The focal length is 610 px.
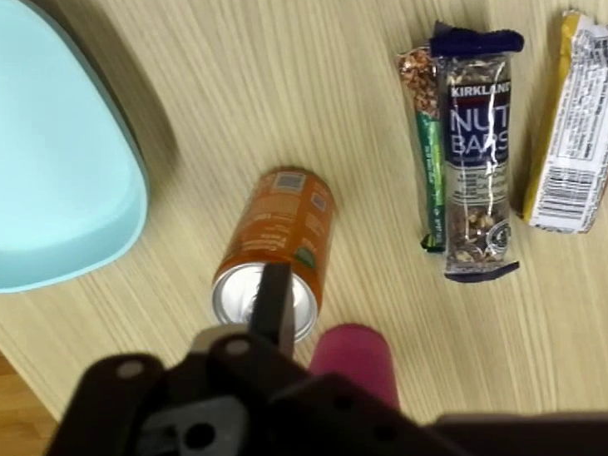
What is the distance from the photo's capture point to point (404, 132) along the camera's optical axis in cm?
35.7

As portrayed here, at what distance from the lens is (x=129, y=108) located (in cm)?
37.5

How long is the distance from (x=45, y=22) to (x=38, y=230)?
16.0 cm

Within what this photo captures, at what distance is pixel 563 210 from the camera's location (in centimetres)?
34.7

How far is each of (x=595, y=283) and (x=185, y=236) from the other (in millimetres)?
274

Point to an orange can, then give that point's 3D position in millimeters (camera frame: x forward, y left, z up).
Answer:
[284, 222], at (323, 10, 3)

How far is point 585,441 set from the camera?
0.292 ft

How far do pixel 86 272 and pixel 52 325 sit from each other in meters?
0.091

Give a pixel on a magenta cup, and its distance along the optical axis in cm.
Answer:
[358, 364], 40.3 cm

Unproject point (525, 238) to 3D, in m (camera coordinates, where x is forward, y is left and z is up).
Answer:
(0.381, -0.141, -0.007)

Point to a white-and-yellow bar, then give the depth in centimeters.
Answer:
(583, 131), 32.3 centimeters

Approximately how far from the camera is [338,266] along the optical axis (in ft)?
1.348

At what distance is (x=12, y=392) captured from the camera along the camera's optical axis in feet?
5.469

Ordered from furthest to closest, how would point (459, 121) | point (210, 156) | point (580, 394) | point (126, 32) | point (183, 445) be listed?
point (580, 394), point (210, 156), point (126, 32), point (459, 121), point (183, 445)

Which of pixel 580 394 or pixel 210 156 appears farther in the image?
pixel 580 394

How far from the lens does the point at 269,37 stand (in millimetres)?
342

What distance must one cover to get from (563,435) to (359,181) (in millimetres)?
293

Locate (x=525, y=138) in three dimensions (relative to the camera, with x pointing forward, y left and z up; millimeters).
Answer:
(349, -129, 52)

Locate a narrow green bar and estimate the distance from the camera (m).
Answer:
(432, 172), 0.346 m

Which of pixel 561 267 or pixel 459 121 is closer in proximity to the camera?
pixel 459 121

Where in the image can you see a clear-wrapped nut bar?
(478, 155)

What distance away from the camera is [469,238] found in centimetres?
34.6
